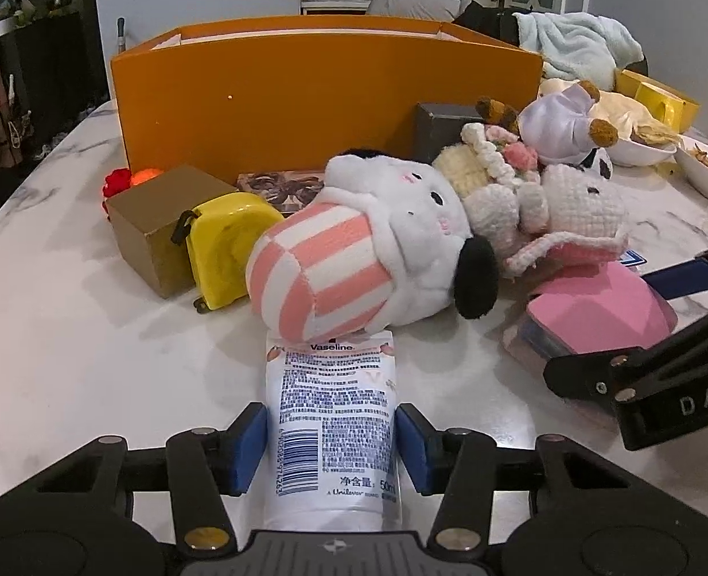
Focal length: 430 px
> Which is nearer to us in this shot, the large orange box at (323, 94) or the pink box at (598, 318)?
The pink box.
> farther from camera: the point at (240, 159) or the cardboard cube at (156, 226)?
The point at (240, 159).
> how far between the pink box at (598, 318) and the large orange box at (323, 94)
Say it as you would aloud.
Twenty centimetres.
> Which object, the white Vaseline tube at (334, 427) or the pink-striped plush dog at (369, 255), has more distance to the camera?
The pink-striped plush dog.
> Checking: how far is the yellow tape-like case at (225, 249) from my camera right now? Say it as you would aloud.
Eighteen centimetres.
